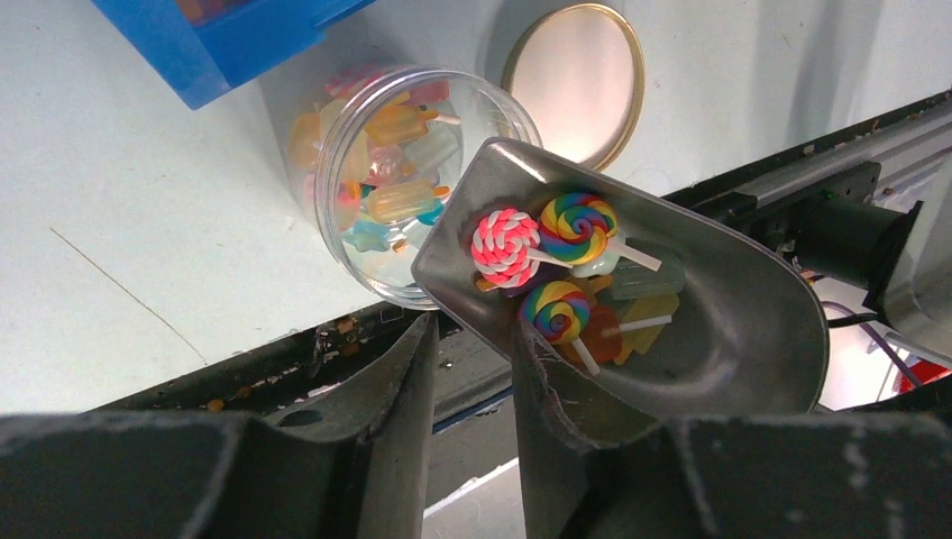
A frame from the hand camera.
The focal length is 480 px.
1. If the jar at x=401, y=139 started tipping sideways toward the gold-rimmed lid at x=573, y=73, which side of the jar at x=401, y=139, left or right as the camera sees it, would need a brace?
right
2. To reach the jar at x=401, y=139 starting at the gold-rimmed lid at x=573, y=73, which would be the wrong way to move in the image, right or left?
right
